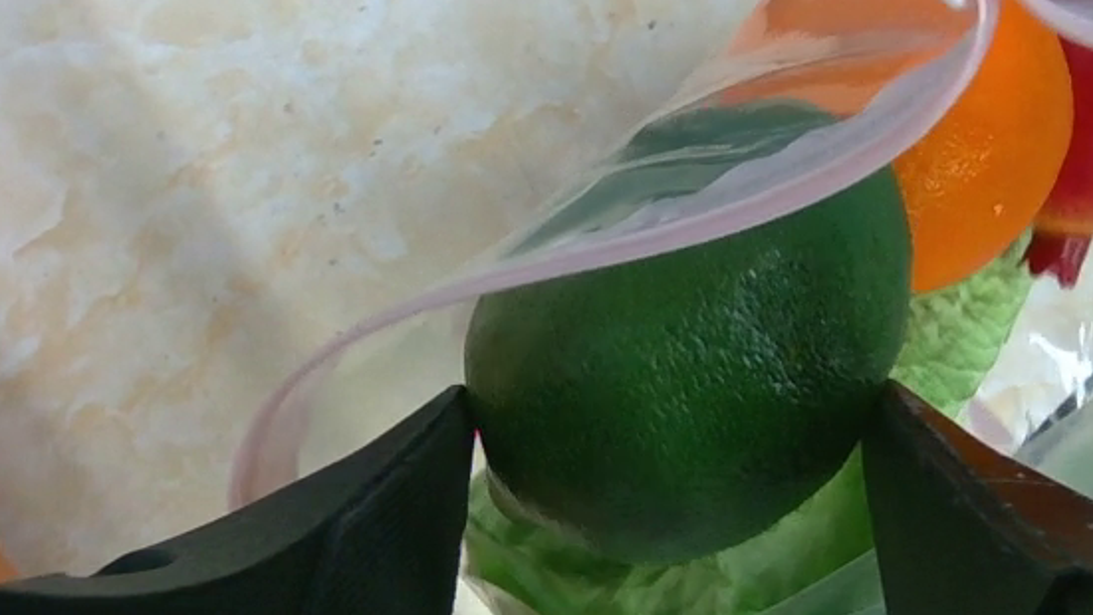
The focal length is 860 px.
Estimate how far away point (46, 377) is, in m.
0.277
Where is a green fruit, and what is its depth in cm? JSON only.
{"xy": [681, 369], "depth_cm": 12.0}
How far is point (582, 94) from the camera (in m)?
0.344
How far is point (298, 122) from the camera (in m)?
0.306
